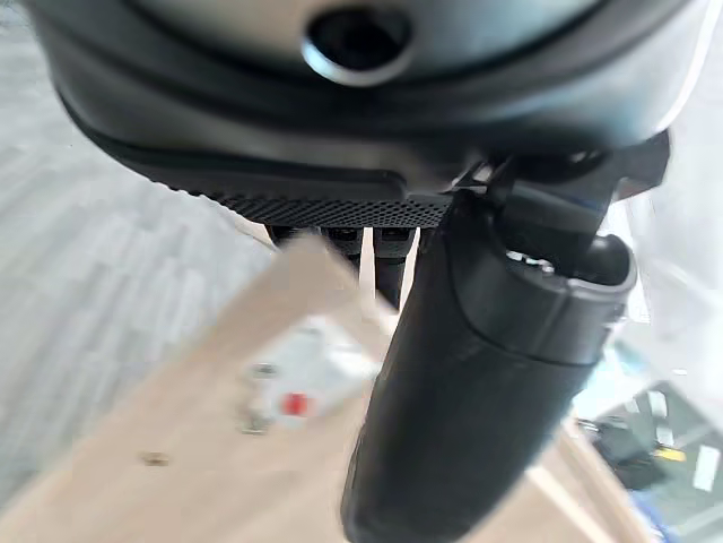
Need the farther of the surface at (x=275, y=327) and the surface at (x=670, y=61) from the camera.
The surface at (x=275, y=327)
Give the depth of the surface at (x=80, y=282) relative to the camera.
81.0 cm
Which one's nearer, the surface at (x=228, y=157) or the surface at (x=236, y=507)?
The surface at (x=228, y=157)
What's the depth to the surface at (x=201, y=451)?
9.6 cm
